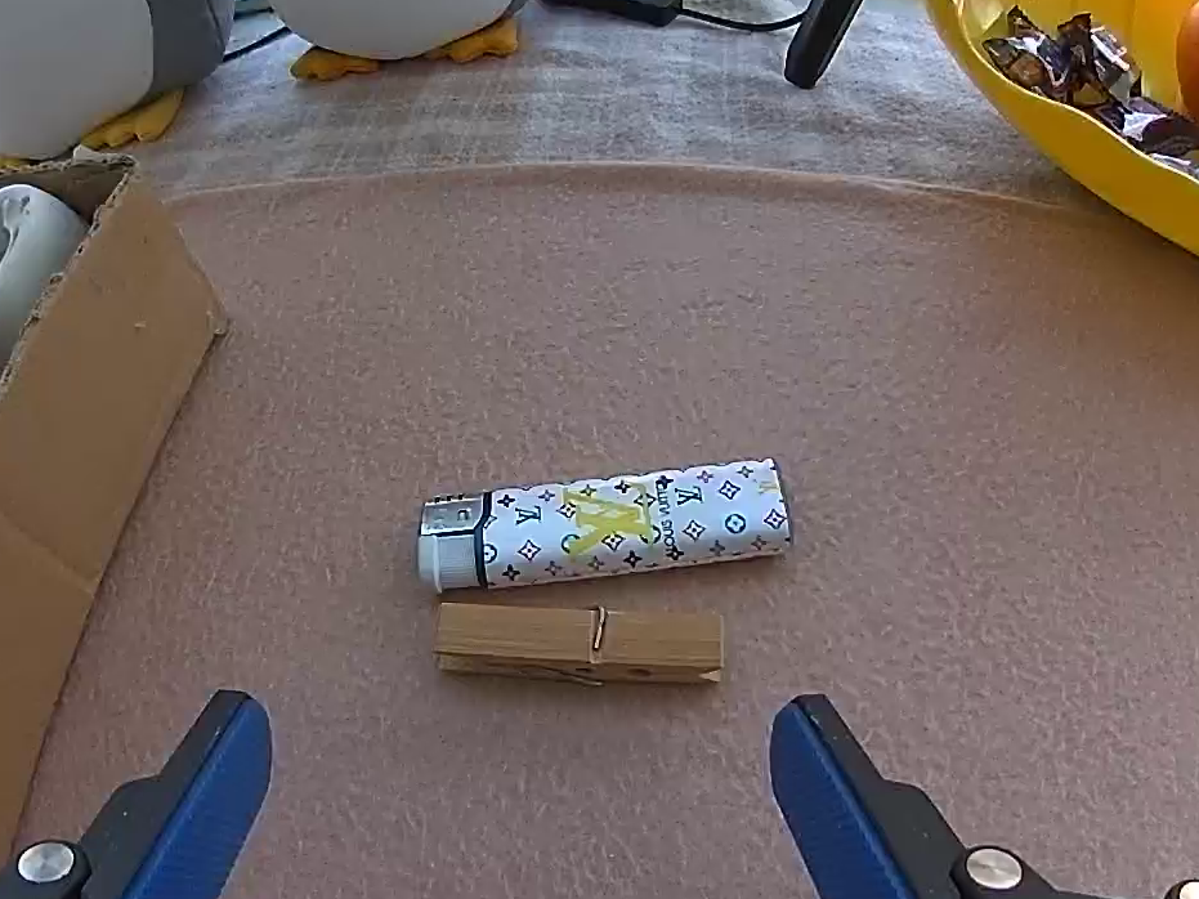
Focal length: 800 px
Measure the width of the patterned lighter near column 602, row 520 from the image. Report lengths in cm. About 2.2 cm.
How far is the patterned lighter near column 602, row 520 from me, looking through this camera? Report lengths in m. I'd say 0.168 m.
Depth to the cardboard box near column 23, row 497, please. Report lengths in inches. Roughly 6.2 in from the viewpoint.
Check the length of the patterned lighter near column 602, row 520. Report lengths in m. I'd say 0.080 m.
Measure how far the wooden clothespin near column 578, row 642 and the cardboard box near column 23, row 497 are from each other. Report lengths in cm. 12.8 cm or so.
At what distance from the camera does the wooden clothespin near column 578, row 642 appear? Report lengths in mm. Approximately 154 mm.
